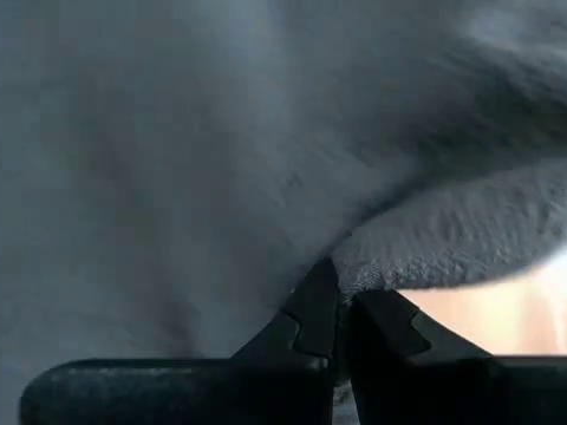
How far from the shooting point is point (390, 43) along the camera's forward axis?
135mm

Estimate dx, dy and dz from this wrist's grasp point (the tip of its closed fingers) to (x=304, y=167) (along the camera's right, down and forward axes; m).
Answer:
(-0.009, -0.035, 0.028)

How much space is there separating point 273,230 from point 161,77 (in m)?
0.06

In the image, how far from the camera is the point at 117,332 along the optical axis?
0.381 feet

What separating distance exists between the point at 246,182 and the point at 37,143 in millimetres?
56

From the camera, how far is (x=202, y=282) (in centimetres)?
12.6

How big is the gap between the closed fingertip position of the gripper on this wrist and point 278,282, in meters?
0.03

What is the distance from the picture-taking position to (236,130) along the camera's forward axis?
4.72 inches

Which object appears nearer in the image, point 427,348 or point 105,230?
point 427,348

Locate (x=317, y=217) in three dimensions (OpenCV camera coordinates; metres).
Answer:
(0.012, 0.002, 0.138)

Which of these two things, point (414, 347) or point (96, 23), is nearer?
point (414, 347)

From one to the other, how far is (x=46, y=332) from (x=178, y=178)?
0.06 meters

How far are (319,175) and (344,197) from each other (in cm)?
1.3

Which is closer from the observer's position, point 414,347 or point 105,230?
point 414,347

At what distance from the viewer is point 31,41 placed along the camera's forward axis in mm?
95

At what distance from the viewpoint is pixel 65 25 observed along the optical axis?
3.83 inches

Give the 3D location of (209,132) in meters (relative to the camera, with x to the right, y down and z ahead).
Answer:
(-0.022, -0.024, 0.117)

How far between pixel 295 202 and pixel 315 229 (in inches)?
0.49

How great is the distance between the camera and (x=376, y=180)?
14.4 cm

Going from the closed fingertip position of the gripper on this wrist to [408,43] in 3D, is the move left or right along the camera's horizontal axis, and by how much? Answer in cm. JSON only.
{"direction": "right", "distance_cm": 2.9}

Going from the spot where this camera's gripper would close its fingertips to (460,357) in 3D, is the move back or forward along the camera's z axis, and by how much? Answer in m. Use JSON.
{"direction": "back", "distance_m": 0.052}

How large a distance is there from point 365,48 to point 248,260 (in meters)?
0.08

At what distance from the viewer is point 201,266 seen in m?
0.12

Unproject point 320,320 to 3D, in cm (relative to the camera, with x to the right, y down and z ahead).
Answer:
(0.7, 2.0, 6.9)

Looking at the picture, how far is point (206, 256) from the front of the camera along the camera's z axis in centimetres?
12.5
